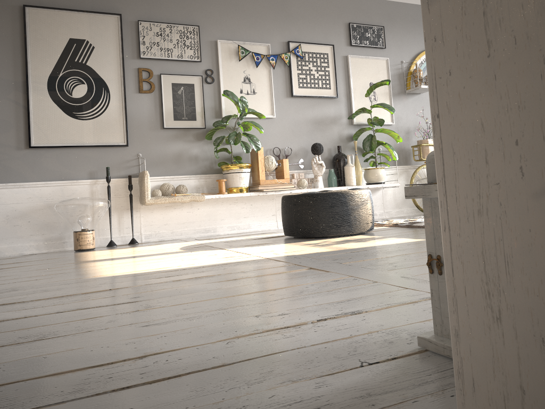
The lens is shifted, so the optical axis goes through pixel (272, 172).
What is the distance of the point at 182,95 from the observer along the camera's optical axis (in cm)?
456

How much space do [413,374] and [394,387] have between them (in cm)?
7

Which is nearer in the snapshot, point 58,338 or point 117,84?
point 58,338

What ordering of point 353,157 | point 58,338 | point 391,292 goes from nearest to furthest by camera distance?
point 58,338 → point 391,292 → point 353,157

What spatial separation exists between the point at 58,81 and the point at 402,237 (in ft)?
10.3

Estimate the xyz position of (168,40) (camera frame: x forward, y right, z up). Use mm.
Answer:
(4543, -1004, 1274)

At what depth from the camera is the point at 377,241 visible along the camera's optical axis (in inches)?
118

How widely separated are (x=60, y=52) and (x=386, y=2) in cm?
375

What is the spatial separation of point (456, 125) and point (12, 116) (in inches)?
165

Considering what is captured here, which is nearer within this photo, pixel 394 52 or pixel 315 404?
pixel 315 404

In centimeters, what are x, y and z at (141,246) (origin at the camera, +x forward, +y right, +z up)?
(392, -109, -62)

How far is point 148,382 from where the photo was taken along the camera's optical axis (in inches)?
33.8

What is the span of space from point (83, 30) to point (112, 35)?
245 mm

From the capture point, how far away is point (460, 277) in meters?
0.55

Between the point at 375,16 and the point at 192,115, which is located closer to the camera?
the point at 192,115

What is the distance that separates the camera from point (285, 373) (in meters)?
0.85

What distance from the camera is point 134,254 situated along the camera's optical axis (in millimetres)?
3264

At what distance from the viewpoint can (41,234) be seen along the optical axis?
3974 mm

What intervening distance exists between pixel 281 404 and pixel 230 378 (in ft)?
0.52

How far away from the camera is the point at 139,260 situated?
2.85 metres

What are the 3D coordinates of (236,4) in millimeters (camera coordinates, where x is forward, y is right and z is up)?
(4892, -379, 1742)

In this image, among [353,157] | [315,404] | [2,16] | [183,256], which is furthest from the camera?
[353,157]

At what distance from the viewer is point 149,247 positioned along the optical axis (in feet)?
12.1
